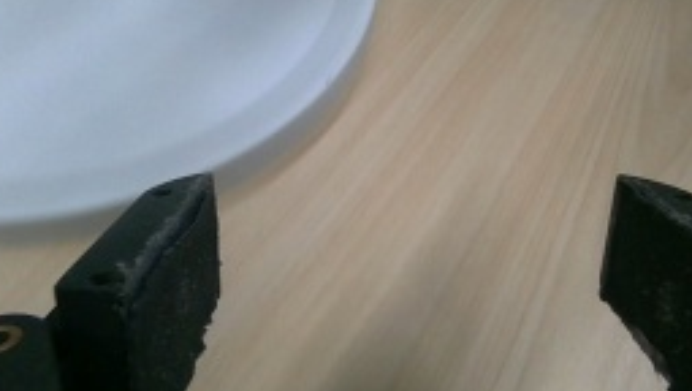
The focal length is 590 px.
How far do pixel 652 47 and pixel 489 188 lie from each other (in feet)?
0.31

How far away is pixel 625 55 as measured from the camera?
0.21m

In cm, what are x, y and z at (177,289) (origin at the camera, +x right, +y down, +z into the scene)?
(-2.3, 1.3, 8.0)

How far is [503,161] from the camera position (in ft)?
0.58

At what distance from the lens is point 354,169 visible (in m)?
0.17

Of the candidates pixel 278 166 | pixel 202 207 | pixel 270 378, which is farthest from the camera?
pixel 278 166

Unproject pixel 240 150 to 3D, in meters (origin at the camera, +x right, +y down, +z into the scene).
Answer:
(-0.028, -0.012, 0.156)

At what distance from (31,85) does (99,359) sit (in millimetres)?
120

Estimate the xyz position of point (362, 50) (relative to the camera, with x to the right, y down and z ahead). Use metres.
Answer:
(0.005, -0.046, 0.187)

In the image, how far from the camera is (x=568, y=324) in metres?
0.15

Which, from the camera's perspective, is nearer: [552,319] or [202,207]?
[202,207]

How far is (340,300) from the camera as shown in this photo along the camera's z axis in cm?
15.0

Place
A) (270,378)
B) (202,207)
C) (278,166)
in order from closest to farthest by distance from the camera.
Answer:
1. (202,207)
2. (270,378)
3. (278,166)

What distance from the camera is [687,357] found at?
7.9 centimetres

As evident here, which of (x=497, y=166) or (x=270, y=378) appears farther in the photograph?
(x=497, y=166)

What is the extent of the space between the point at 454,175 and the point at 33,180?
112mm

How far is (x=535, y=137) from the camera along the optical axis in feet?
0.60

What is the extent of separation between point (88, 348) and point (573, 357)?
0.12 meters

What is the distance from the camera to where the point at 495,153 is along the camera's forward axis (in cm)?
17.8

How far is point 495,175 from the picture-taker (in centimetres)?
17.4

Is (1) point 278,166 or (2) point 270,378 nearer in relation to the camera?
(2) point 270,378

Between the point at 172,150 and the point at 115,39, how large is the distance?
44 millimetres

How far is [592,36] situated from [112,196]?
0.17m
